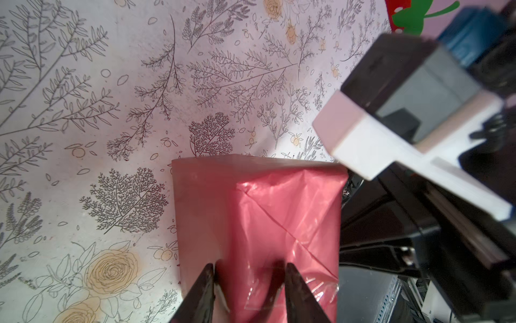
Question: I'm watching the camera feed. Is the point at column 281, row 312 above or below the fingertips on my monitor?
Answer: below

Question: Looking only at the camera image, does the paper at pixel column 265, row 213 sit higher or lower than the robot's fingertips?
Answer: higher

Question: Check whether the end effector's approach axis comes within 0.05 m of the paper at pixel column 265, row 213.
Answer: yep

